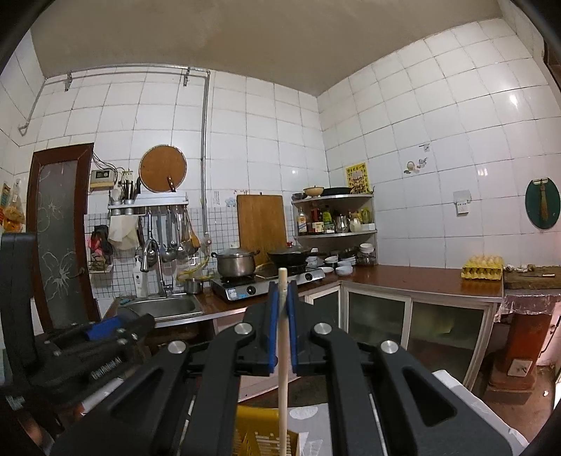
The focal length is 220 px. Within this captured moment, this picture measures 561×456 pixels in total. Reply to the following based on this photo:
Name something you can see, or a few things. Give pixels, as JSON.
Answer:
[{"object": "chopstick", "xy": [282, 337]}]

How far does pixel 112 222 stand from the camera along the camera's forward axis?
1.043m

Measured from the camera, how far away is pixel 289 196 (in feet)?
6.496

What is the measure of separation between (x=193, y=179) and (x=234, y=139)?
505mm

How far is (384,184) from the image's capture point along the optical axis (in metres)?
1.713

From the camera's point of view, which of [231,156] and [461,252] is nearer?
[461,252]

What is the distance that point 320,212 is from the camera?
194.5 centimetres

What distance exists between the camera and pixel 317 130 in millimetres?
2236

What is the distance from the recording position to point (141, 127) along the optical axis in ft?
4.167

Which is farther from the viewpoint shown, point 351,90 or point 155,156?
point 351,90

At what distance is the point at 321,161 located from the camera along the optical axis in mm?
2232

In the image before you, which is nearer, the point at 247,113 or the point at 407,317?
the point at 407,317

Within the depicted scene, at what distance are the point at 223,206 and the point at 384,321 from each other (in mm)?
1419

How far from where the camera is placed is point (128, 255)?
1.224 metres

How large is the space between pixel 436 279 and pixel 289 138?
177.9 centimetres

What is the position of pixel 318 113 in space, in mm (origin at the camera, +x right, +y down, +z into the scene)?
(442, -1392, 2274)

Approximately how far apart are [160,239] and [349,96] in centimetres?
220.2

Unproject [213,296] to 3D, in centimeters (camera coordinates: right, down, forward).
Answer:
(-42.4, 41.5, 127.0)
